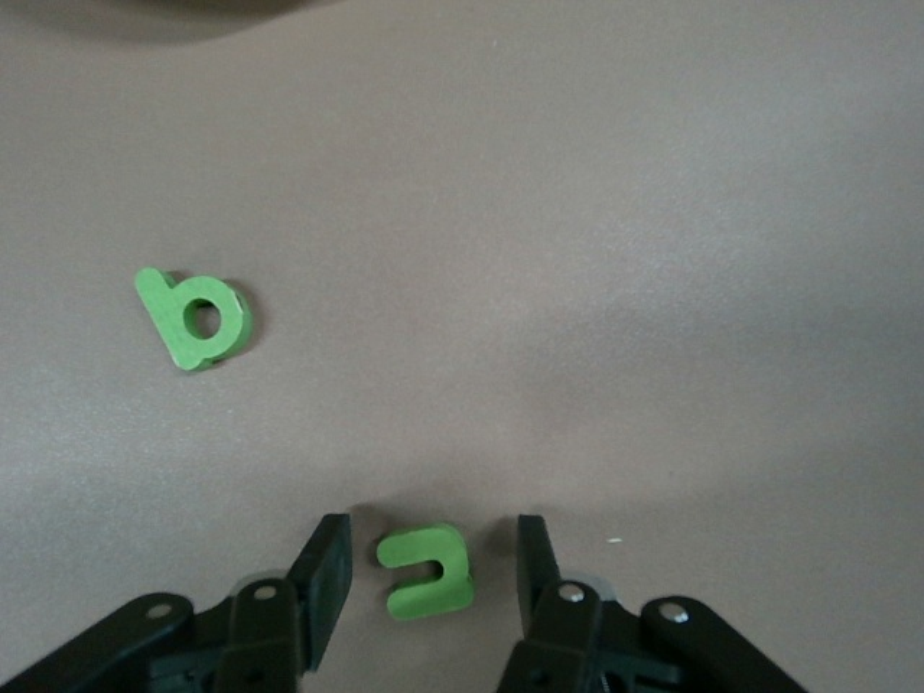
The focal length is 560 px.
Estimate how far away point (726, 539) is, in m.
0.161
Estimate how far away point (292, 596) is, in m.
0.114
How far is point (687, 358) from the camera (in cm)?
16.5
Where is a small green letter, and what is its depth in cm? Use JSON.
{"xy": [171, 302], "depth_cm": 15.8}
